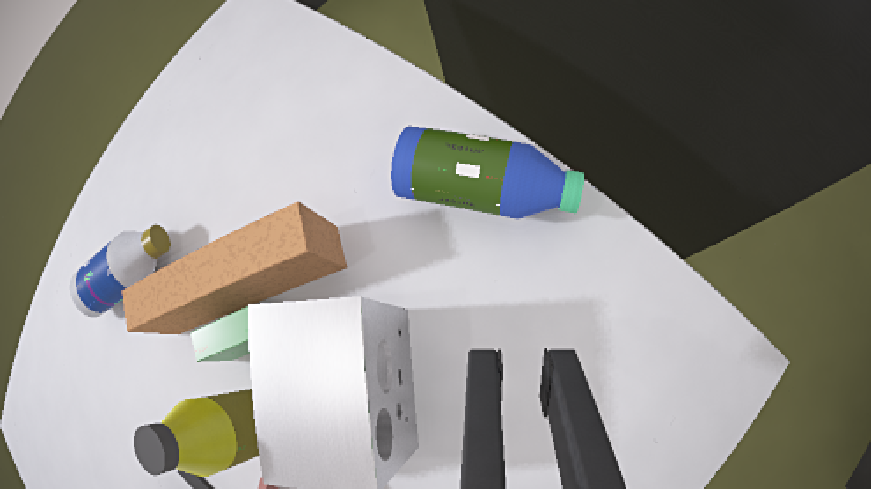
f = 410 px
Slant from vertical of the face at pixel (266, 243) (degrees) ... 90 deg
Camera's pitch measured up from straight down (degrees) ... 16 deg
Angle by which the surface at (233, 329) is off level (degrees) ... 0 deg
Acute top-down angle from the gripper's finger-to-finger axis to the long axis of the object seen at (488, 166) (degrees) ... 12 deg
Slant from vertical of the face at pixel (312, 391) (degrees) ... 90 deg
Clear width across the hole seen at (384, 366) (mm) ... 32 mm
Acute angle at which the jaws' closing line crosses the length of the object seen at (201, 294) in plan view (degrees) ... 19 deg
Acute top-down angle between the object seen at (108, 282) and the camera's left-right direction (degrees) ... 22 deg
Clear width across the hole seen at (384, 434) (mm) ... 32 mm
